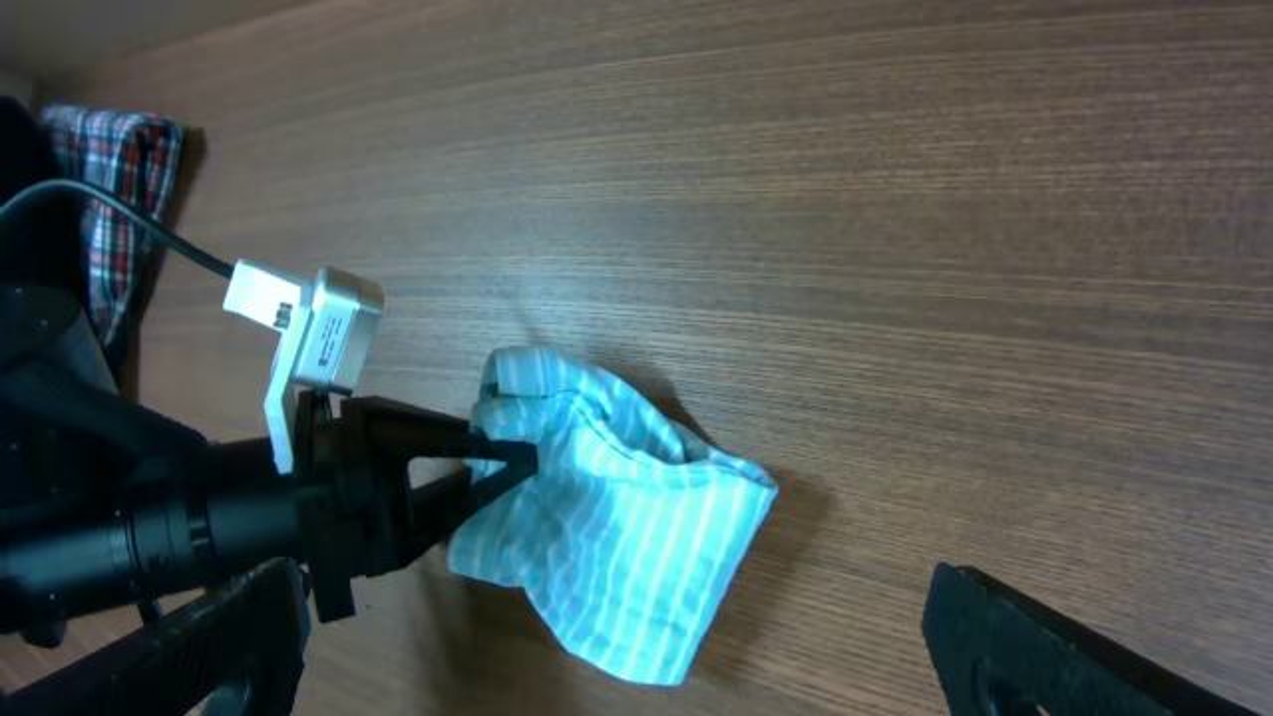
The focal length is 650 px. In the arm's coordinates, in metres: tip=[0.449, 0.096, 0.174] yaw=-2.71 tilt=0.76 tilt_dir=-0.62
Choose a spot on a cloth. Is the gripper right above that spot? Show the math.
Cloth: at (617, 536)
Where the gripper would land: (827, 534)
Offset right in the image: about -0.084 m
Offset up in the image: about -0.002 m
Image right, in the arm's axes = (cos(yaw), sin(yaw)) = (cos(-2.71), sin(-2.71)) = (-0.908, -0.418)
Image up, in the arm's axes = (-sin(yaw), cos(yaw)) = (0.418, -0.908)
Move = offset right * image right + offset up * image up = -0.084 * (-0.908, -0.418) + (-0.002) * (0.418, -0.908) = (0.075, 0.037) m
Target = tip + move = (0.449, 0.096) + (0.075, 0.037) = (0.524, 0.133) m
Distance to move = sqrt(0.075^2 + 0.037^2) = 0.084 m
Lined up (within 0.02 m)? 0.084 >= 0.02, so no
